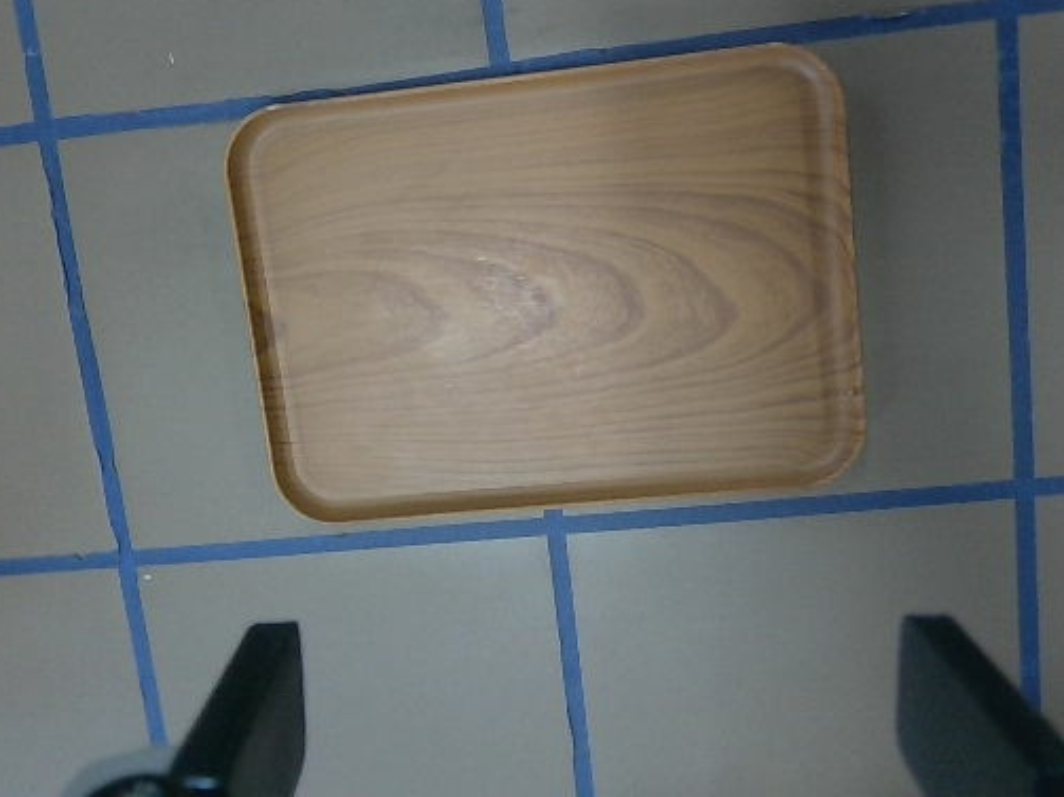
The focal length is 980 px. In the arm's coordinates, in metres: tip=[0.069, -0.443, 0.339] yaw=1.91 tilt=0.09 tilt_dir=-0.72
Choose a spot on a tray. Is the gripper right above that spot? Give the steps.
Tray: pixel (551, 288)
Going straight down, the gripper lands at: (593, 305)
Offset right in the picture ≈ -0.021 m
Offset up in the picture ≈ 0.009 m
Picture right, in the arm's axes = (cos(yaw), sin(yaw)) = (cos(1.91), sin(1.91)) = (-0.333, 0.943)
Picture up, in the arm's axes = (-sin(yaw), cos(yaw)) = (-0.943, -0.333)
Move = offset right × picture right + offset up × picture up = -0.021 × (-0.333, 0.943) + 0.009 × (-0.943, -0.333) = (-0.001, -0.023) m
New position = tip + move = (0.069, -0.443) + (-0.001, -0.023) = (0.068, -0.466) m
Distance to move = √((-0.001)² + (-0.023)²) = 0.023 m
Lined up (within 0.02 m)? 0.023 ≥ 0.02, so no
